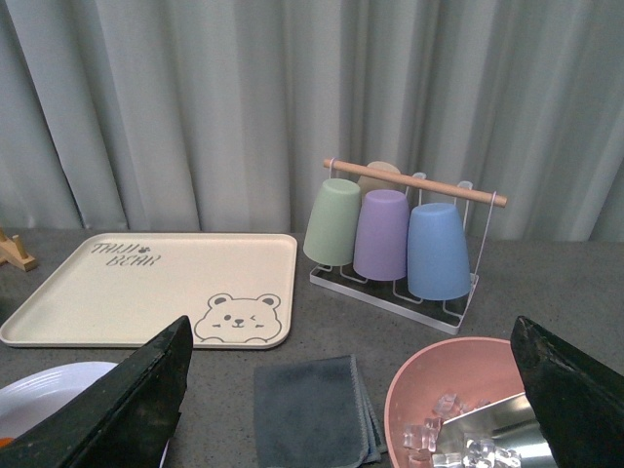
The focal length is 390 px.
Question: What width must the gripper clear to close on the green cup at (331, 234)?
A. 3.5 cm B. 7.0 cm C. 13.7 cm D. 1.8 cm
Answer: B

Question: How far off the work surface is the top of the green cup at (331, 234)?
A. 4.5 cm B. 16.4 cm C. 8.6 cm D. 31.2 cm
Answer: B

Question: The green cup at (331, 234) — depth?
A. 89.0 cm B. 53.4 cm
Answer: B

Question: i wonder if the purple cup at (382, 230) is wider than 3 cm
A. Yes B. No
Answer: A

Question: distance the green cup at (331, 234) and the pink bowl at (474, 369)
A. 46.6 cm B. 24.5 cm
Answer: B

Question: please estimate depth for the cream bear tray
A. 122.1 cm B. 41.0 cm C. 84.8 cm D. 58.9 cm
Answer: D

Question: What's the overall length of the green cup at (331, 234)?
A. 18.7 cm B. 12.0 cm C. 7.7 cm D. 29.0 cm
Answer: B

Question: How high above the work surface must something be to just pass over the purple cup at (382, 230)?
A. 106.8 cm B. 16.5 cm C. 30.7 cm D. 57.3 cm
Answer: B

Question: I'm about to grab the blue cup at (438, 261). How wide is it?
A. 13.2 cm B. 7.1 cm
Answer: B

